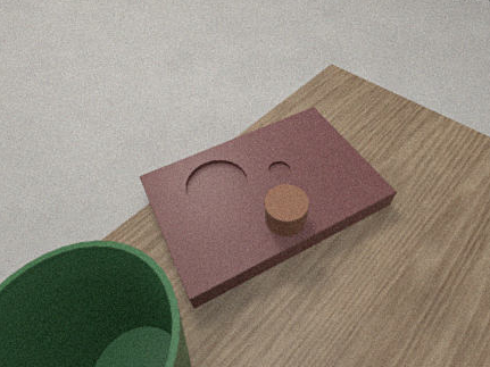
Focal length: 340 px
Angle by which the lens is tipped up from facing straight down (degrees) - 37°
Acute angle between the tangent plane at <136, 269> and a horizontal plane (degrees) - 82°
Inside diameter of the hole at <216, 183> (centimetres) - 5cm
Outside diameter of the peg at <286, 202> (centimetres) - 3cm
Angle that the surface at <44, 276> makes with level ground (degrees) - 82°
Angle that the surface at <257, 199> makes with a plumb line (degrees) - 90°
